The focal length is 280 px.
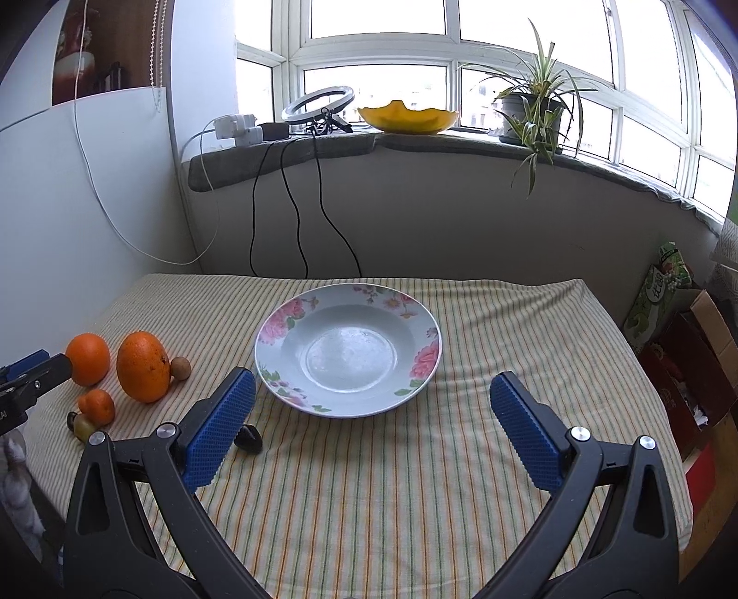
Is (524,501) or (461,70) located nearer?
(524,501)

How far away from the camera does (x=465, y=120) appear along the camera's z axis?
1033mm

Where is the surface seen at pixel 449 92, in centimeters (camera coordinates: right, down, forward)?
(33.4, -84.0, 95.6)

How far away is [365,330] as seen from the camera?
30.8cm

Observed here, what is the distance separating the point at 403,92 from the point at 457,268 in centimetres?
92.1

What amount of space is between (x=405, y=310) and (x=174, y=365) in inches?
10.22

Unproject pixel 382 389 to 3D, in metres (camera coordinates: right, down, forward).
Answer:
(0.010, 0.085, 0.233)

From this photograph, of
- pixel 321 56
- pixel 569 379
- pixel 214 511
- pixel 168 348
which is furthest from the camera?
pixel 321 56

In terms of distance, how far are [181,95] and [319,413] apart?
71.7 centimetres

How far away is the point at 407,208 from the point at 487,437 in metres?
0.407

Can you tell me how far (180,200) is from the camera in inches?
21.01

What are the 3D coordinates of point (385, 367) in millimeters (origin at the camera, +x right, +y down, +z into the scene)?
(14, 73, 263)

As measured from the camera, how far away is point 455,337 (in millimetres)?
301

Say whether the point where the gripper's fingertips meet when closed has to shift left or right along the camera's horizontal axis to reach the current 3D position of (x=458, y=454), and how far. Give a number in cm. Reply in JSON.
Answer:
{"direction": "right", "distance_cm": 6.7}

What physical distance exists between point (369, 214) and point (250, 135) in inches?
11.72

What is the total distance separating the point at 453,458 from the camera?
7.24 inches

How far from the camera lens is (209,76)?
1.624 ft

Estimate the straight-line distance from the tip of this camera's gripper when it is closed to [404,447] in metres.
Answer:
0.112

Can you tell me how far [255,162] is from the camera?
1.545 ft

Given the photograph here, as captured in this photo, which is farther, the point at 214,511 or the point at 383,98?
the point at 383,98

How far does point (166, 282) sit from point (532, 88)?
0.761 metres

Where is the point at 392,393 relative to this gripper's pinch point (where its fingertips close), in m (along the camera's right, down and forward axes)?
(0.016, 0.047, 0.090)

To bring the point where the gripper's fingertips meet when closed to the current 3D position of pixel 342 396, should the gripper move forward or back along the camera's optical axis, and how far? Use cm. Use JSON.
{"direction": "forward", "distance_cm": 10.5}

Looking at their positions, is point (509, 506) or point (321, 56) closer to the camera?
point (509, 506)

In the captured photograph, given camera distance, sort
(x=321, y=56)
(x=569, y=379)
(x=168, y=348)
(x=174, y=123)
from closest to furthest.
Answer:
(x=569, y=379)
(x=168, y=348)
(x=174, y=123)
(x=321, y=56)

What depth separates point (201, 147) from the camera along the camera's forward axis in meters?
0.472

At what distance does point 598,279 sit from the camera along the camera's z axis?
52.0 cm
